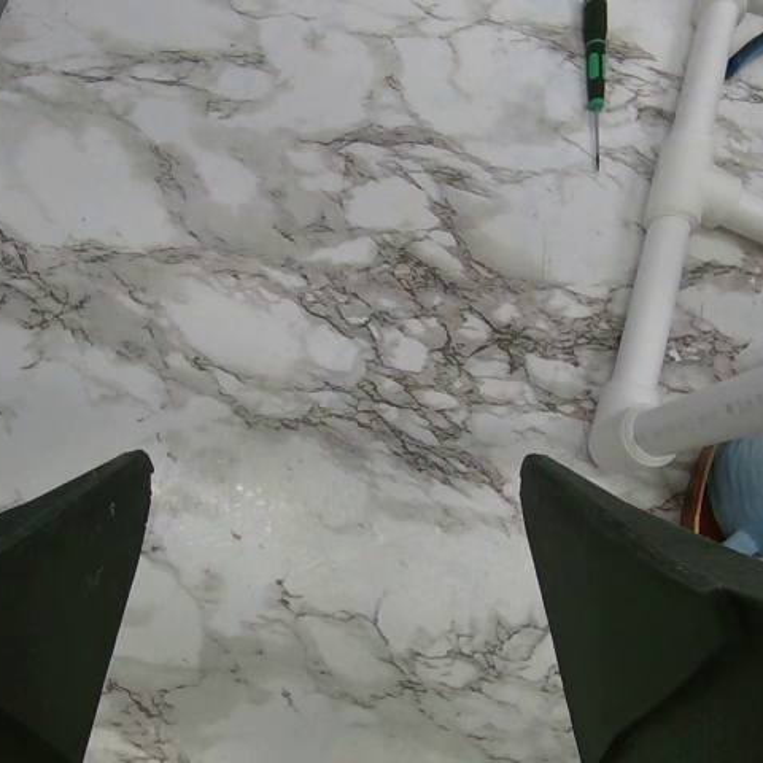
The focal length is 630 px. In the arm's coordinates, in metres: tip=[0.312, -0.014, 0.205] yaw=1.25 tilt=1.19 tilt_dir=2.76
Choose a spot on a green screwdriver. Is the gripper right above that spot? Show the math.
Green screwdriver: pixel (592, 48)
Spot straight below the gripper: (295, 536)
Error right in the image ≈ 0.199 m
Error up in the image ≈ 0.339 m
Image right, in the arm's axes = (cos(yaw), sin(yaw)) = (cos(1.25), sin(1.25)) = (0.315, 0.949)
Image up, in the arm's axes = (-sin(yaw), cos(yaw)) = (-0.949, 0.315)
Move = error right · image right + error up · image up = 0.199 · (0.315, 0.949) + 0.339 · (-0.949, 0.315) = (-0.259, 0.296) m
New position = tip + move = (0.312, -0.014) + (-0.259, 0.296) = (0.053, 0.282) m
Length of the move = √((-0.259)² + 0.296²) = 0.393 m
Lined up (within 0.02 m)? 0.393 ≥ 0.02, so no
